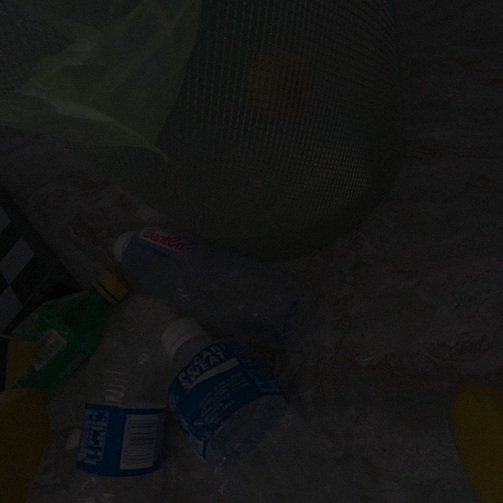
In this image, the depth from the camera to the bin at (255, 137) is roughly 19.8 centimeters.
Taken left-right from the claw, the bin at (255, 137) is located 0.4 centimeters right.
